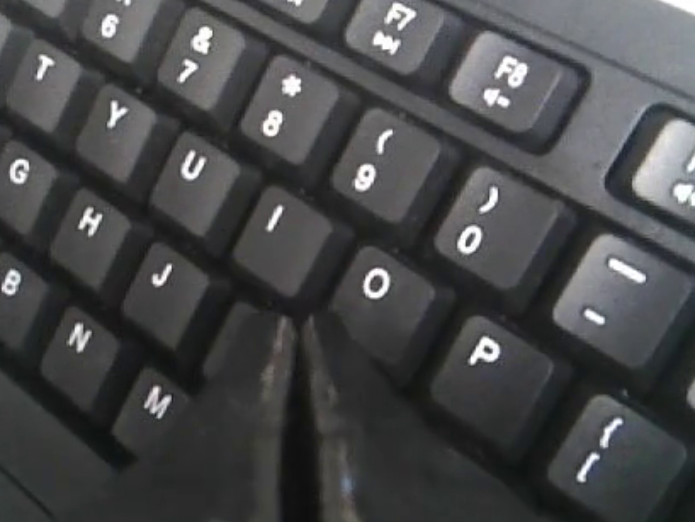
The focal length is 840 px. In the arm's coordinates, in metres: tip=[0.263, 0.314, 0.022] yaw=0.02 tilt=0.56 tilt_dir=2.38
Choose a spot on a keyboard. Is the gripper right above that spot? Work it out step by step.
Keyboard: at (104, 89)
Spot straight below the gripper: (327, 400)
Error right in the picture ≈ -0.045 m
Error up in the picture ≈ 0.051 m
Picture right, in the arm's axes = (cos(yaw), sin(yaw)) = (cos(0.02), sin(0.02)) = (1.000, 0.020)
Picture up, in the arm's axes = (-sin(yaw), cos(yaw)) = (-0.020, 1.000)
Move = error right × picture right + error up × picture up = -0.045 × (1.000, 0.020) + 0.051 × (-0.020, 1.000) = (-0.046, 0.050) m
Target = tip + move = (0.263, 0.314) + (-0.046, 0.050) = (0.217, 0.364) m
Distance to move = √((-0.046)² + 0.050²) = 0.068 m
Lined up (within 0.02 m)? 0.068 ≥ 0.02, so no
